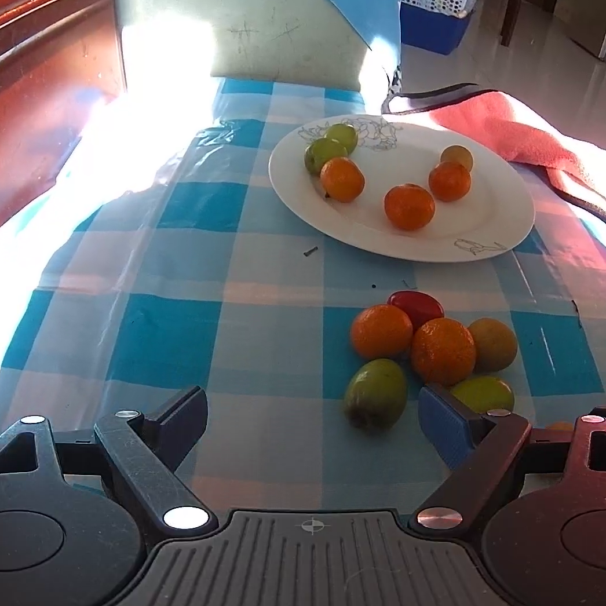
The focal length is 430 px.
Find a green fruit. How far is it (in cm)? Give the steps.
Location: (376, 393)
Opposite edges: (375, 360), (375, 430)
Apparent size = 430 - 360 = 70 px
Actual size ≈ 3.2 cm
Distance from the camera = focal length × actual size / apparent size = 430 × 3.2 / 70 = 19.7 cm
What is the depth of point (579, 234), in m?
0.310
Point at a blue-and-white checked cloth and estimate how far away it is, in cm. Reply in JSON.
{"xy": [163, 270], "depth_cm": 25.2}
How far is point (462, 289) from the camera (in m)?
0.255
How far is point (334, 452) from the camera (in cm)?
18.7
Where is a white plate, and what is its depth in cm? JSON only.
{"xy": [479, 226], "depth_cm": 28.7}
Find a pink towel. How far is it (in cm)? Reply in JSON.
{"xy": [585, 174], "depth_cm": 32.0}
